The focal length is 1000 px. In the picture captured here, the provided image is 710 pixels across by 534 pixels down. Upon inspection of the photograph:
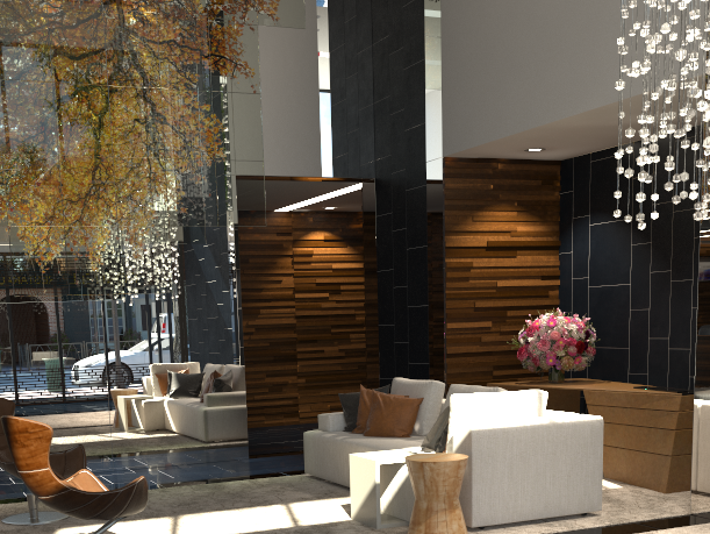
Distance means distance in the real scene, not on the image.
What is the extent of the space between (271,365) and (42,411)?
452cm

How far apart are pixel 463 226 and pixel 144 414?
3527mm

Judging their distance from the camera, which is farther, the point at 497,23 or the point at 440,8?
the point at 440,8

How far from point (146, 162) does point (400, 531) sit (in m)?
4.20

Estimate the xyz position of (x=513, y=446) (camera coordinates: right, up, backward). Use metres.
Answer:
(1.01, -1.13, -6.38)

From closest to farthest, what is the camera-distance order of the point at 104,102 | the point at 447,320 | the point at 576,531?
the point at 576,531
the point at 104,102
the point at 447,320

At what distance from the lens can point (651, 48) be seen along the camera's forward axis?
4.94 meters

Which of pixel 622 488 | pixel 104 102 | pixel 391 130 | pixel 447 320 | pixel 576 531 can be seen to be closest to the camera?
pixel 576 531

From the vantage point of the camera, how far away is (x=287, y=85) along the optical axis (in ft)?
34.6

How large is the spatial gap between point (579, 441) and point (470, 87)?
12.4 feet

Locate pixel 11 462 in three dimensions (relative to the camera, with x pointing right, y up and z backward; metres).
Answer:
(-2.40, -1.33, -6.80)

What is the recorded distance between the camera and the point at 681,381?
28.3 feet

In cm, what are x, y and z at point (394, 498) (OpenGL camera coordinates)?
(27, -154, -665)

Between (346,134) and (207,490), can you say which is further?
(346,134)

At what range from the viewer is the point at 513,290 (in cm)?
996

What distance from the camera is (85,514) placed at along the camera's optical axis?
18.0 ft

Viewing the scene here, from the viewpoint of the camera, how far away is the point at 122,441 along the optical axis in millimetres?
9575

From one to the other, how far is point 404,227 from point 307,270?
11.8ft

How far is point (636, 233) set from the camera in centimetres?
922

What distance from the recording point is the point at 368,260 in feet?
36.3

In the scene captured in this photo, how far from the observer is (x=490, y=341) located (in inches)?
387

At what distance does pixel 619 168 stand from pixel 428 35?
5.03 meters

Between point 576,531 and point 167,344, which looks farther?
point 167,344
